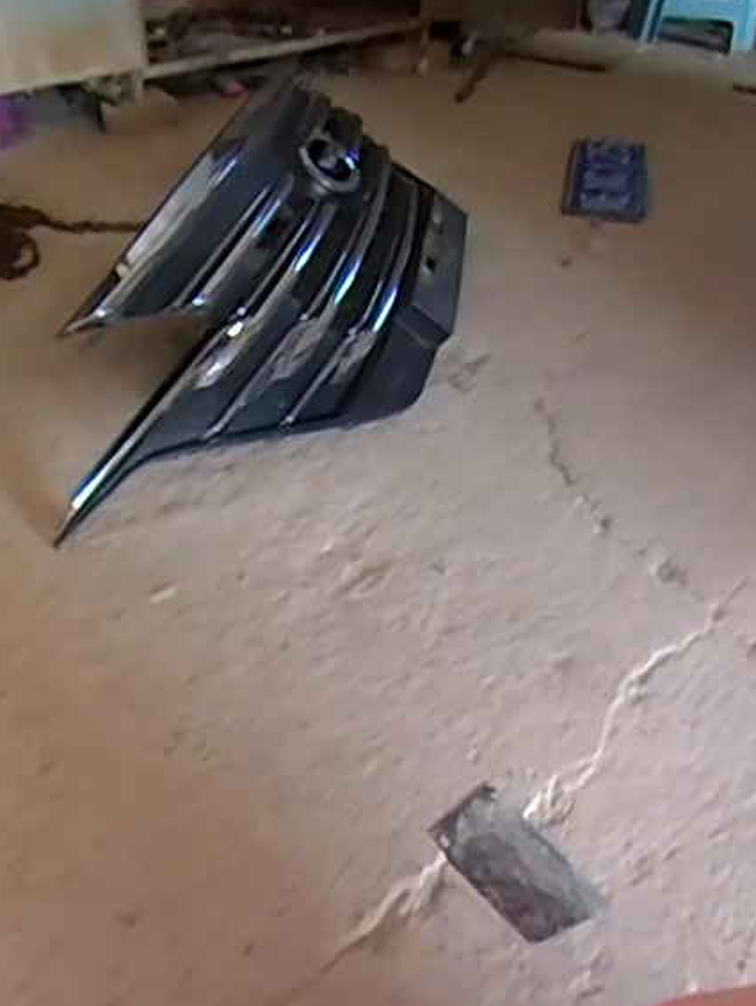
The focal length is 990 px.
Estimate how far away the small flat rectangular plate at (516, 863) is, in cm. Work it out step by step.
Edges: (453, 806), (573, 927)
True size ≈ 13.4 cm
Apparent size = √((573 - 453)² + (927 - 806)²) = 170 px
Distance from the camera = focal length × true size / apparent size = 990 × 13.4 / 170 = 78.0 cm
